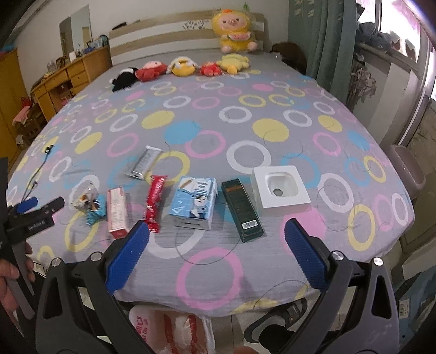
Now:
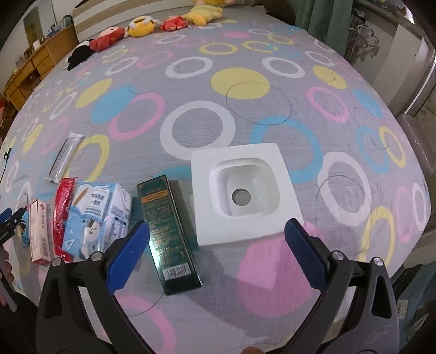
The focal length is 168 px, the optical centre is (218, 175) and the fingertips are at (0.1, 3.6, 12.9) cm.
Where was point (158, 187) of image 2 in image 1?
[235, 184]
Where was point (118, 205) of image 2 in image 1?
[215, 190]
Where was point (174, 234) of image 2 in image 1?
[248, 206]
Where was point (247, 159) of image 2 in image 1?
[282, 173]
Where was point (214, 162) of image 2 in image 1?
[266, 172]
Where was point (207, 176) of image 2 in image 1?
[264, 179]
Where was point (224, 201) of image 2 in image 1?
[270, 193]
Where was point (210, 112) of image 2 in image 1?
[255, 148]
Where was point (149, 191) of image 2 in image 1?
[229, 185]
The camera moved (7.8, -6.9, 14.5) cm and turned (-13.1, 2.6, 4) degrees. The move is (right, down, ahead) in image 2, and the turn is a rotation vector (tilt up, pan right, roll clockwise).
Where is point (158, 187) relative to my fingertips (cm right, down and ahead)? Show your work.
In image 1: (235, 184)
Lens distortion: small
Without the rotation = (235, 184) rotated by (13.1, -2.6, -4) degrees = (227, 144)
Disparity in x = 227 - 158 = 69 px
Pixels from centre = 227 - 218 = 9 px
Depth = (focal length × move right - pixels from centre × move ahead) / disparity = (168 × 7.8 - 9 × 14.5) / 69 = (1310.4 - 130.5) / 69 = 1179.9 / 69 = 17.1 cm
Right of the camera ≈ -6.3 cm
Down from the camera ≈ 1.3 cm
Offset = (right, down, depth) - fingertips = (-6.3, 1.3, 17.1) - (0.1, 3.6, 12.9) = (-6.4, -2.3, 4.2) cm
Between the fingers? no
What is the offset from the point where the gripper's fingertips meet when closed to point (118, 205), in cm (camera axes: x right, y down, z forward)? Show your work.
In image 1: (215, 190)
Lens distortion: too large to triangulate
Estimated depth ≈ 14.1 cm
Right of the camera ≈ -9.7 cm
Down from the camera ≈ 2.9 cm
Offset = (right, down, depth) - fingertips = (-9.7, 2.9, 14.1) - (0.1, 3.6, 12.9) = (-9.8, -0.7, 1.2) cm
Between the fingers? no
